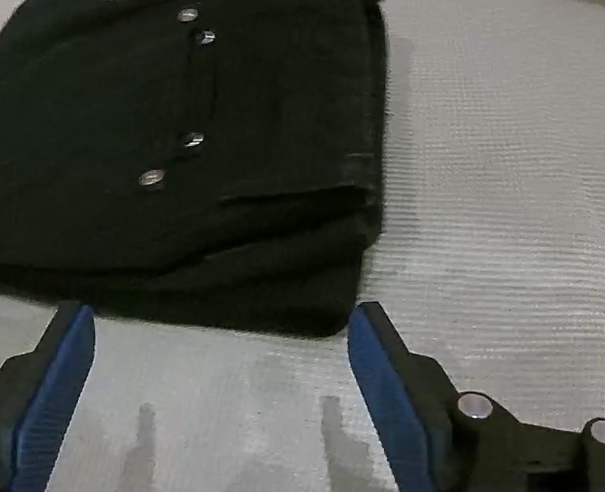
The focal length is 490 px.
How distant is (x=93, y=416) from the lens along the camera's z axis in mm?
183

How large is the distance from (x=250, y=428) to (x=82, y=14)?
0.873 ft

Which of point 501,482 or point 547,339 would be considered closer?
point 501,482

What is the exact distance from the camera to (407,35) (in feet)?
0.96

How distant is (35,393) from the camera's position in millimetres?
77

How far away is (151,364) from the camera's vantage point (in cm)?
19.5

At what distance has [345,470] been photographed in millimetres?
171

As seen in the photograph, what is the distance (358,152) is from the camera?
170 millimetres

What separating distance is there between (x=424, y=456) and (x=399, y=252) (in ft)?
0.48

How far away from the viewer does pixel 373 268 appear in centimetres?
21.3

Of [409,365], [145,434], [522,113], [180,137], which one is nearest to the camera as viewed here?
[409,365]

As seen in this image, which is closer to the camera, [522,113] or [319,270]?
[319,270]

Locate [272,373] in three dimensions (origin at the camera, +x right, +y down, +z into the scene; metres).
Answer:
(-0.011, 0.051, 0.191)

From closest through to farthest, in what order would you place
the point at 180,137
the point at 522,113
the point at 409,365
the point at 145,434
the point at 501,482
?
the point at 501,482 → the point at 409,365 → the point at 145,434 → the point at 180,137 → the point at 522,113

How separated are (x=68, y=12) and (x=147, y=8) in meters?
0.06

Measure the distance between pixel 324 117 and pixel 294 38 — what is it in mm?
53

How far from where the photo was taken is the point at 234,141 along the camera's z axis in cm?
19.8

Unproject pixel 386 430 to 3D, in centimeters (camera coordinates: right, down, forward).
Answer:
(1.8, 3.8, 9.5)

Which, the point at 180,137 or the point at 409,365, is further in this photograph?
the point at 180,137

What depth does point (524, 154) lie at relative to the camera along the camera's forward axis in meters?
0.24

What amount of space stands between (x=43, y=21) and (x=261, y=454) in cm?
29.3

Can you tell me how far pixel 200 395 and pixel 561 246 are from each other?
17.6cm

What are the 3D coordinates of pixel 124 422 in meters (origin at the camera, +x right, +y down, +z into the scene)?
(-0.070, 0.075, 0.182)
